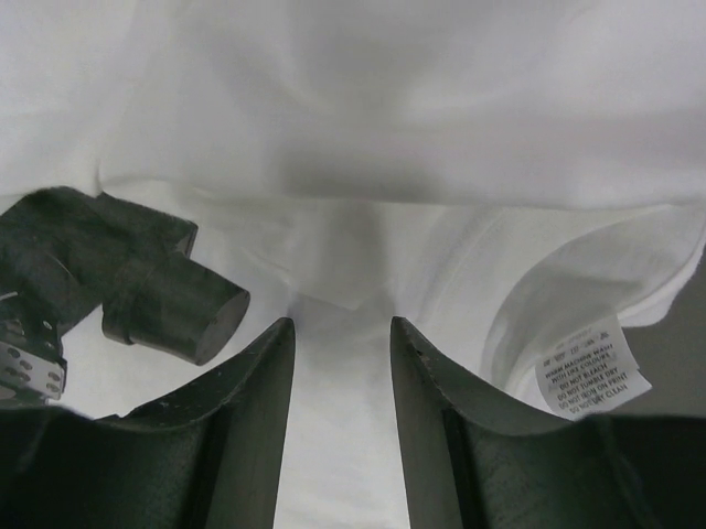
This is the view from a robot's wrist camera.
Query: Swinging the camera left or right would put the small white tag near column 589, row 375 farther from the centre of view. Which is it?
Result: left
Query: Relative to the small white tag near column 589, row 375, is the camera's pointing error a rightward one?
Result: no
